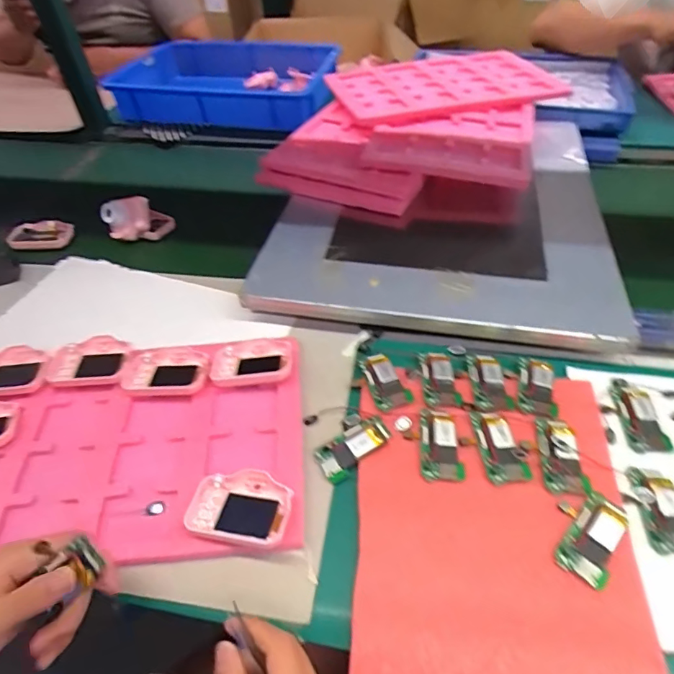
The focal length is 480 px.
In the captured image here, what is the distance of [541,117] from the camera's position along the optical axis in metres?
0.81

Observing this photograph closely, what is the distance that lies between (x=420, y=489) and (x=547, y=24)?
1051mm

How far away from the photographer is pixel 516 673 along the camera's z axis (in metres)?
0.33

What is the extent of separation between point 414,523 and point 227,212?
0.64 meters

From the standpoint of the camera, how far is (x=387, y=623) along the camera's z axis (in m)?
0.35

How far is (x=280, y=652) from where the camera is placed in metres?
0.30

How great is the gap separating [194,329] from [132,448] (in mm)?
171

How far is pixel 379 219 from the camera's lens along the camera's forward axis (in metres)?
0.65

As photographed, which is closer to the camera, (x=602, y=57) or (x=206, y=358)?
(x=206, y=358)

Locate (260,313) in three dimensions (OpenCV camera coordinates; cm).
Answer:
(-9.2, -2.8, 58.0)

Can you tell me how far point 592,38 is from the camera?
3.291 feet

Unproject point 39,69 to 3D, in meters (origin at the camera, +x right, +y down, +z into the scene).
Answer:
(-0.705, -0.633, 1.146)

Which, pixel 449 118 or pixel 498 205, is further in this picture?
pixel 449 118

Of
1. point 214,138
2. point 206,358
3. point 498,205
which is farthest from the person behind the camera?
point 214,138

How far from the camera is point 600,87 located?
3.261 ft

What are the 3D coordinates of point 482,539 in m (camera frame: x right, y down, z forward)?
(0.117, 0.163, 0.390)

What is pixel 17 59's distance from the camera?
116.4 centimetres

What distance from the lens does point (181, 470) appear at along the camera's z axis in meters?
0.44

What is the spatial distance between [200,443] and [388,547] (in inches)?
7.80

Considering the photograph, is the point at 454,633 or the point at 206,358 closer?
the point at 454,633

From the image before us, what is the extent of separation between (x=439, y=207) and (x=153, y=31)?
923mm

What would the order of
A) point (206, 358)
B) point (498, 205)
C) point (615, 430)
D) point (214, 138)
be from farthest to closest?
point (214, 138), point (498, 205), point (206, 358), point (615, 430)

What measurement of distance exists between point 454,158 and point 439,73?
33.1 cm
